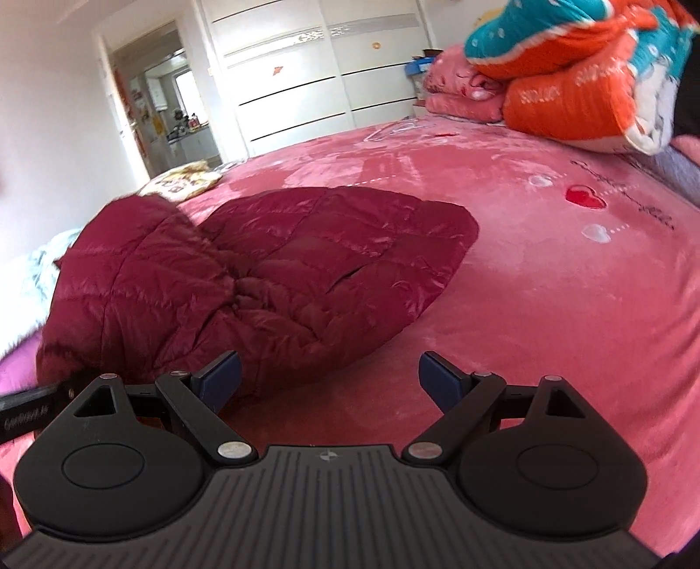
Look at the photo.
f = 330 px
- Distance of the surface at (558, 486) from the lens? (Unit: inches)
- 1.8 inches.
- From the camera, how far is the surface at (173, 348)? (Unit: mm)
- 180 millimeters.
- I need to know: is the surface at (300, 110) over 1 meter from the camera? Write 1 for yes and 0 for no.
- 1
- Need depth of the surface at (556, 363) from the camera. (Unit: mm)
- 208 millimeters.
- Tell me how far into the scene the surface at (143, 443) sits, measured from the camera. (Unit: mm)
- 56 millimeters.
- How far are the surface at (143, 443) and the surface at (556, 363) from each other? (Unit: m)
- 0.251 meters.
